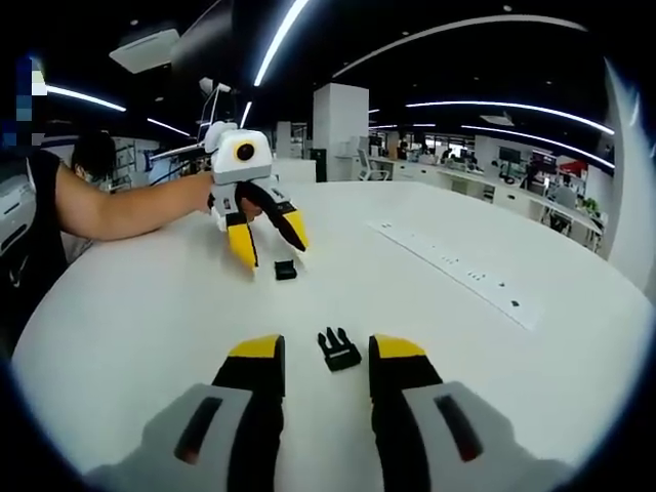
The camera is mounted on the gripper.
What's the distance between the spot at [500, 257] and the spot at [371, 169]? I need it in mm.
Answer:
3154 millimeters
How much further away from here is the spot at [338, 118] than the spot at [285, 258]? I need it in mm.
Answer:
3960 millimeters
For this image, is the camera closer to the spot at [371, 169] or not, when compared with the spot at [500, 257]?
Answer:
Nope
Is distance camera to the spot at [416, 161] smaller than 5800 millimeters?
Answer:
Yep
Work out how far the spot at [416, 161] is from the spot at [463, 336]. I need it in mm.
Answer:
3871 millimeters
